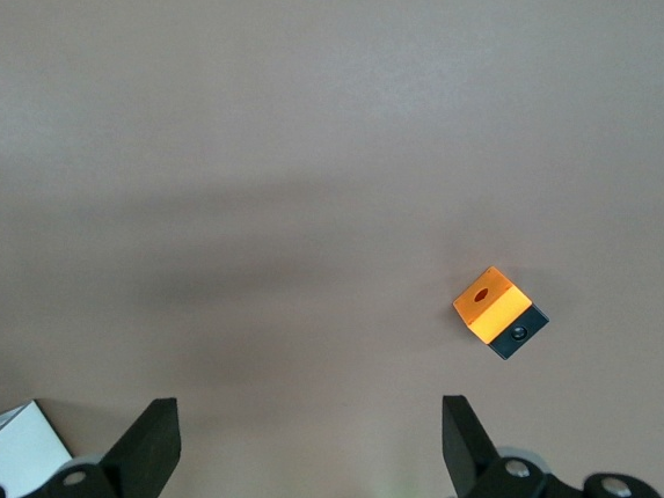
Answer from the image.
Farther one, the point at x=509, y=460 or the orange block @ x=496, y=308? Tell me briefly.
The orange block @ x=496, y=308 is the farther one.
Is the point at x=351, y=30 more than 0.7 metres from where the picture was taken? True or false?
false
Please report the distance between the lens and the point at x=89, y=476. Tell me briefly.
The camera is 0.107 metres from the point at x=89, y=476.
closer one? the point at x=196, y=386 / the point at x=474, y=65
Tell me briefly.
I'd say the point at x=474, y=65.
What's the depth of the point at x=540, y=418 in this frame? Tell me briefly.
0.630 metres or so.
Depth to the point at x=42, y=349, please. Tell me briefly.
The depth is 0.608 metres.
